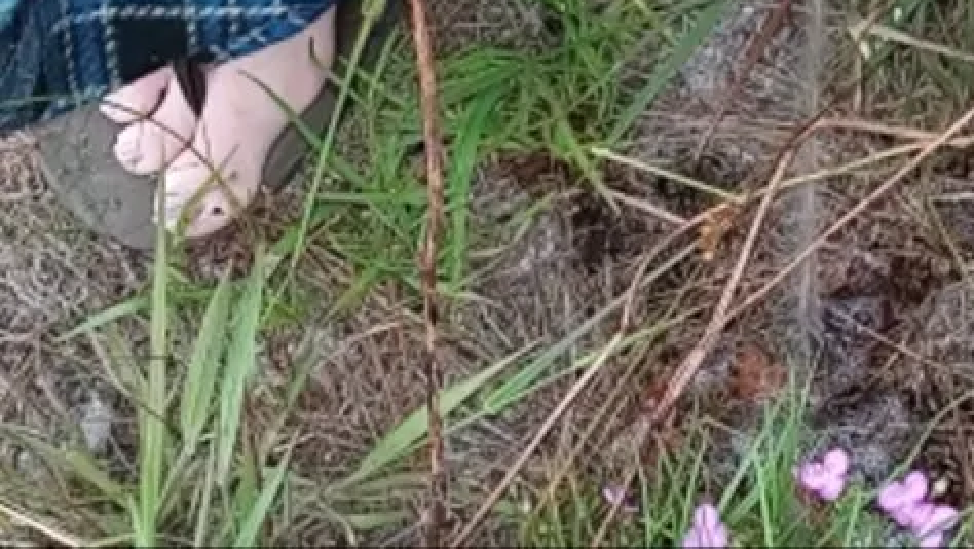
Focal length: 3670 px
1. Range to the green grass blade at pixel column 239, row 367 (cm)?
Roughly 111cm.
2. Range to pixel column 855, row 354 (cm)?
Roughly 121cm.
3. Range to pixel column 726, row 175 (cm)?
Roughly 125cm.
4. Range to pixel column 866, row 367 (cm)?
Roughly 121cm.
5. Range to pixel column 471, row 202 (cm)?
Roughly 124cm.
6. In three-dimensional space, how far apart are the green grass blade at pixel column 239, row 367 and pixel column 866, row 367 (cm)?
Somewhere around 22cm.
